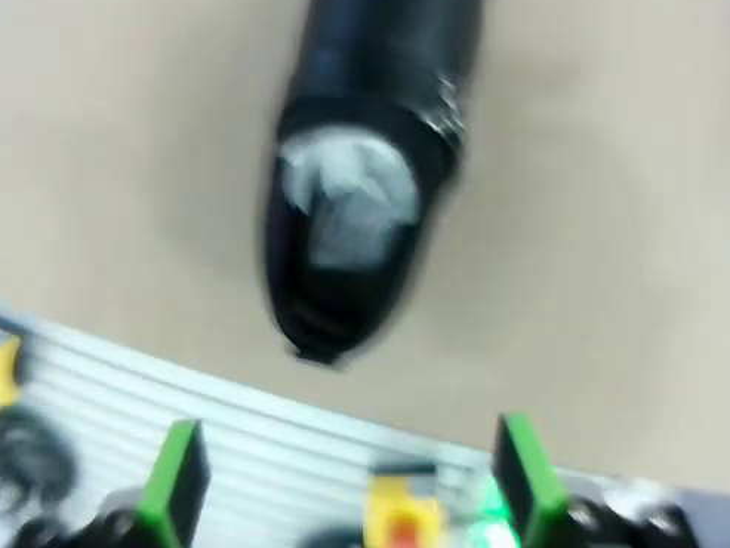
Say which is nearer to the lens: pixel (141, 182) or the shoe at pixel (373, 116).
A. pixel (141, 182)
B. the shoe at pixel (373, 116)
B
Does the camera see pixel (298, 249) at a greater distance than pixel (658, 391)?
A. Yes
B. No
B
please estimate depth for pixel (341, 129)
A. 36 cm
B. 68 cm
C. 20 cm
C
